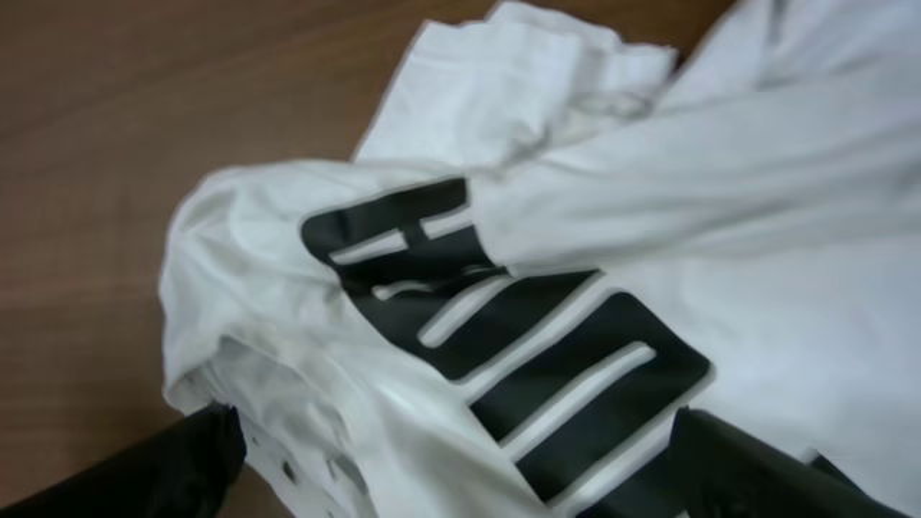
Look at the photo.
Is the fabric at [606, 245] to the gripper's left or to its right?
Right.
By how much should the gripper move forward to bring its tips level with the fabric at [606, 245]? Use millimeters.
The fabric at [606, 245] is 106 mm ahead.
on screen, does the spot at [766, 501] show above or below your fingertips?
The spot at [766, 501] appears below the fingertips in the picture.
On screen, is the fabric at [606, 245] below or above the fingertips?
The fabric at [606, 245] appears above the fingertips in the picture.
